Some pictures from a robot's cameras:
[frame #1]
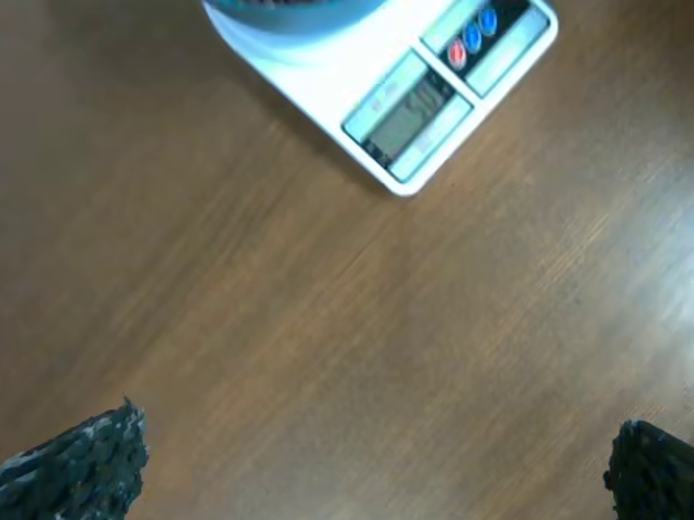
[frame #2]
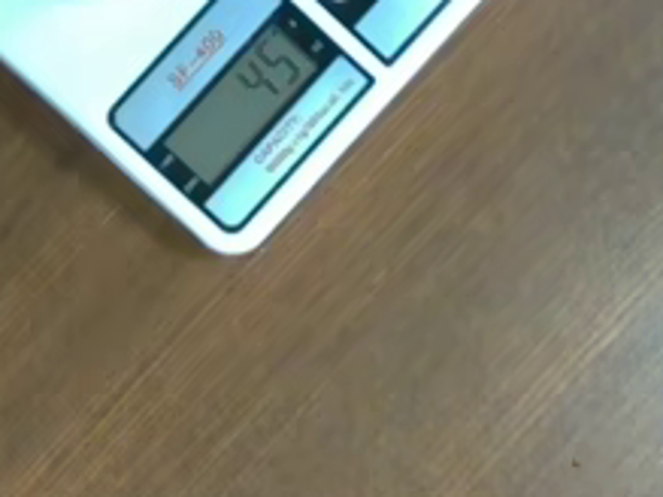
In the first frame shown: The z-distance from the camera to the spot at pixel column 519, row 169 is 32.1 centimetres.
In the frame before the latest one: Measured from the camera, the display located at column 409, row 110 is 31.3 centimetres away.
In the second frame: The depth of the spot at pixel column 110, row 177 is 32.6 centimetres.
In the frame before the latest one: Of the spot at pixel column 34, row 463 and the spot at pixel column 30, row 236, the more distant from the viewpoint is the spot at pixel column 30, row 236.
